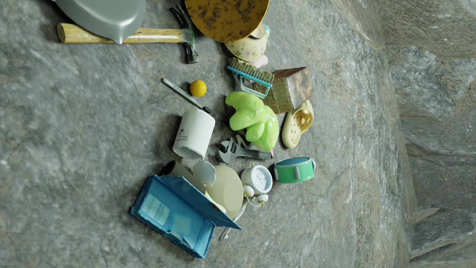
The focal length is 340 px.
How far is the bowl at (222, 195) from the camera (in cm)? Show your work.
Edges: (214, 166), (233, 219)
Physical span ≈ 14.3 cm
Span in pixels = sqrt((233 - 214)^2 + (219 - 166)^2) = 56 px
Depth = focal length * physical span / span in pixels = 340 * 14.3 / 56 = 86.8 cm
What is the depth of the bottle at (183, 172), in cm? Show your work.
Edges: (160, 172), (226, 211)
Physical span ≈ 17.3 cm
Span in pixels = sqrt((226 - 160)^2 + (211 - 172)^2) = 77 px
Depth = focal length * physical span / span in pixels = 340 * 17.3 / 77 = 76.4 cm
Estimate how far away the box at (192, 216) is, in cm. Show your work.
Edges: (154, 174), (234, 228)
Physical span ≈ 20.5 cm
Span in pixels = sqrt((234 - 154)^2 + (228 - 174)^2) = 97 px
Depth = focal length * physical span / span in pixels = 340 * 20.5 / 97 = 71.9 cm
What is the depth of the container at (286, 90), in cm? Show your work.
Edges: (262, 101), (309, 75)
Physical span ≈ 17.2 cm
Span in pixels = sqrt((309 - 262)^2 + (101 - 75)^2) = 54 px
Depth = focal length * physical span / span in pixels = 340 * 17.2 / 54 = 108.3 cm
